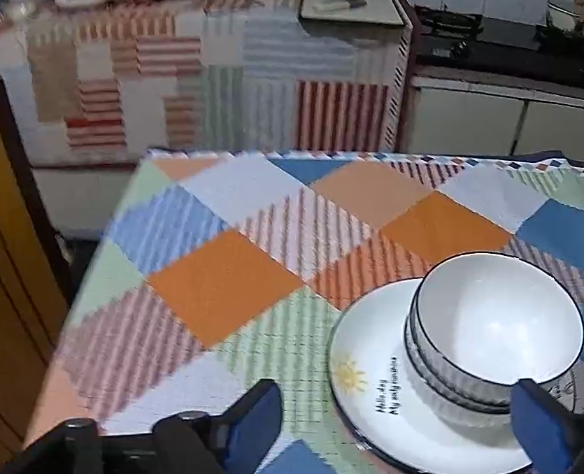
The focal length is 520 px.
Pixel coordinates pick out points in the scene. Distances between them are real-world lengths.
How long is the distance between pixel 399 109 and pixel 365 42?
22.2 centimetres

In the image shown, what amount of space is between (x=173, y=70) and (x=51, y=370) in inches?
42.52

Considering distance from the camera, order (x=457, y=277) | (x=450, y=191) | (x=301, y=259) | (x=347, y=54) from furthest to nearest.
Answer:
1. (x=347, y=54)
2. (x=450, y=191)
3. (x=301, y=259)
4. (x=457, y=277)

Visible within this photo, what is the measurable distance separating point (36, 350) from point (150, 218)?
0.921 feet

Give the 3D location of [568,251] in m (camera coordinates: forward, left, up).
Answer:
(0.557, -0.325, -0.014)

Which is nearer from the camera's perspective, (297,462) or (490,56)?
(297,462)

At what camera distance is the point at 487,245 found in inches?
22.31

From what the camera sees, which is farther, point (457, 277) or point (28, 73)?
point (28, 73)

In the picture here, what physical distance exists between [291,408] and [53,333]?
1.546 feet

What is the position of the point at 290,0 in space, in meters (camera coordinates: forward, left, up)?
(1.405, 0.027, 0.682)

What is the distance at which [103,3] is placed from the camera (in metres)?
1.416

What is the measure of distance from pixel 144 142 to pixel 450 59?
90.5 centimetres

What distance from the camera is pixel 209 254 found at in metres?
0.558

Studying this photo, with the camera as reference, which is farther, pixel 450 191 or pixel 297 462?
pixel 450 191

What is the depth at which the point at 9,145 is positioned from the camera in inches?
23.96

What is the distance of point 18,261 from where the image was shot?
641mm

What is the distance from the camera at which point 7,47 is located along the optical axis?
1293 mm

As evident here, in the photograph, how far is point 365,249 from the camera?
56.2 centimetres

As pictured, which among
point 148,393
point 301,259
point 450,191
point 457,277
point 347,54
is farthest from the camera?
point 347,54

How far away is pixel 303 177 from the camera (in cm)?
67.5

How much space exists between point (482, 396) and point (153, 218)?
17.21 inches

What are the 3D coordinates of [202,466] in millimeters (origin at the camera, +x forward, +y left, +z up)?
(80, 16, -38)

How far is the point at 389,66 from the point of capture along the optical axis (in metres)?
1.327
